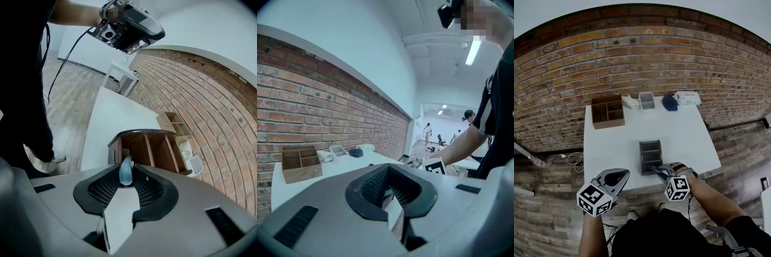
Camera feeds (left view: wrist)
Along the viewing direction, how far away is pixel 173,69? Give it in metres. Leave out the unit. 0.662
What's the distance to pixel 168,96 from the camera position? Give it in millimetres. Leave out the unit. 690
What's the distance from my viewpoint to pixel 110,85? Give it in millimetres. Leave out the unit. 2215
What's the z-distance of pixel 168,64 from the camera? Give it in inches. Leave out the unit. 29.1
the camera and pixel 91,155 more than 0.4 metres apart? no
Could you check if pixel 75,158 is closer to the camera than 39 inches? yes
